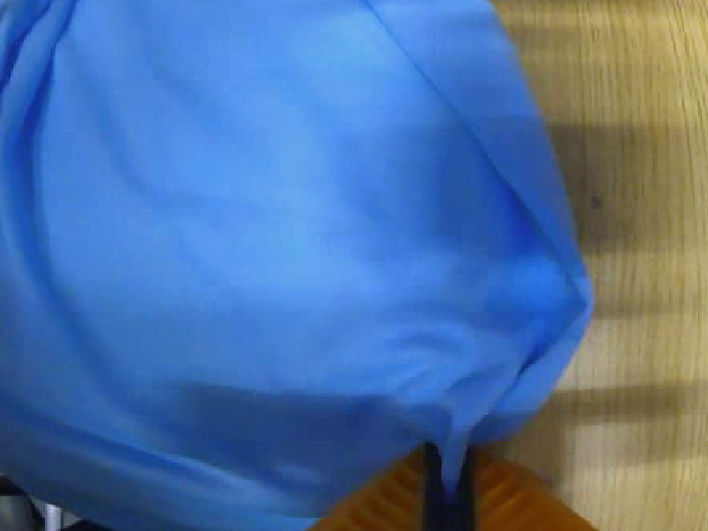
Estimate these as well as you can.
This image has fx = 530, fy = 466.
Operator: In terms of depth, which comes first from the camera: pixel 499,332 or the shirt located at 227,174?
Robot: pixel 499,332
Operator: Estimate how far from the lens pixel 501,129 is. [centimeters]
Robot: 13.4
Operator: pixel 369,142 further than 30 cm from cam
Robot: no
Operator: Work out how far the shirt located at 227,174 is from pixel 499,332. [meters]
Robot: 0.095
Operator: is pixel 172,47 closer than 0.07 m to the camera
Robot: no
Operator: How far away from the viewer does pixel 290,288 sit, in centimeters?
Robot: 14.6
